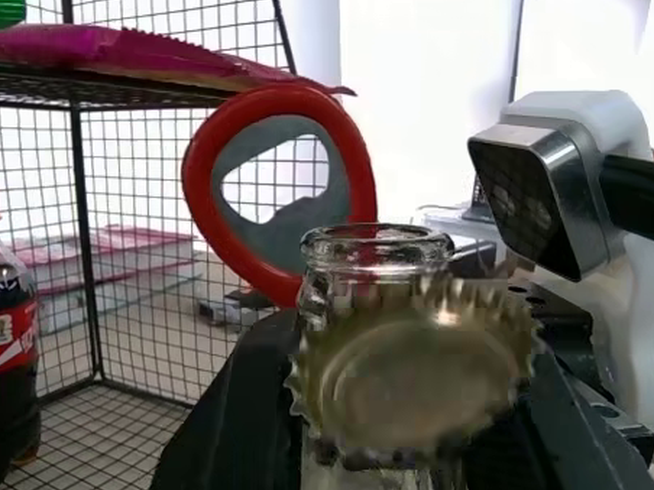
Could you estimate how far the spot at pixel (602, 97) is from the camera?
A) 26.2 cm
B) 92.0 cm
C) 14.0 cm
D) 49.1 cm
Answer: C) 14.0 cm
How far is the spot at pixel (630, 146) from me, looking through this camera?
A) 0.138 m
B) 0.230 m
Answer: A) 0.138 m
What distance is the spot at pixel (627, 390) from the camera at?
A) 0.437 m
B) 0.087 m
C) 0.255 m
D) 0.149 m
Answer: D) 0.149 m
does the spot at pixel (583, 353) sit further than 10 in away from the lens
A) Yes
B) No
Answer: B) No
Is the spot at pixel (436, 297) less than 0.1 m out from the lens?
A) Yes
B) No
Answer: A) Yes
